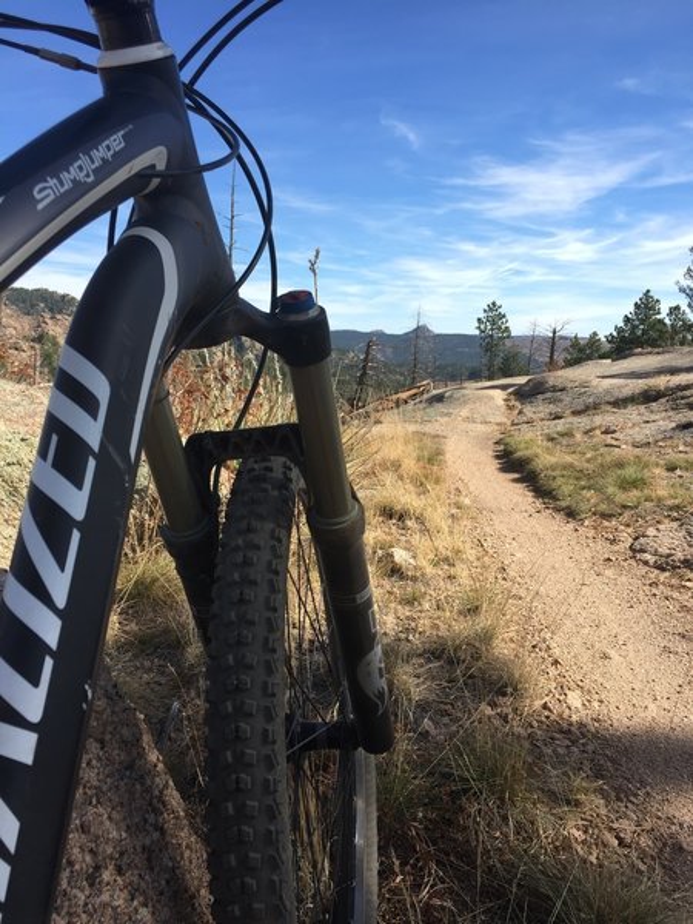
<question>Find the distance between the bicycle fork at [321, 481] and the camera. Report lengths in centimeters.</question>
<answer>approx. 101.4 centimeters</answer>
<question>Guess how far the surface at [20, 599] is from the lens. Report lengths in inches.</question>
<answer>approx. 28.7 inches</answer>
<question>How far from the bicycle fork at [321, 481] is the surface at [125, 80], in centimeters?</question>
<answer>approx. 41.5 centimeters</answer>
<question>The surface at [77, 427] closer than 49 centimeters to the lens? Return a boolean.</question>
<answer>false</answer>
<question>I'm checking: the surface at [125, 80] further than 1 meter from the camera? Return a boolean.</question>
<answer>false</answer>
